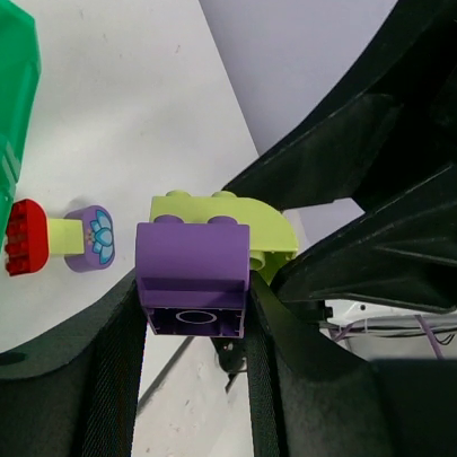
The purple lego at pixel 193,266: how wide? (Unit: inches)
1.2 inches
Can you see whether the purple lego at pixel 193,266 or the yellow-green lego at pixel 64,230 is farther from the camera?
The yellow-green lego
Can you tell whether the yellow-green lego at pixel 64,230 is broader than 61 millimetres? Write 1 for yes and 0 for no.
0
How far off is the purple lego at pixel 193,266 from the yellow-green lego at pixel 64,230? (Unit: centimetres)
30.6 centimetres
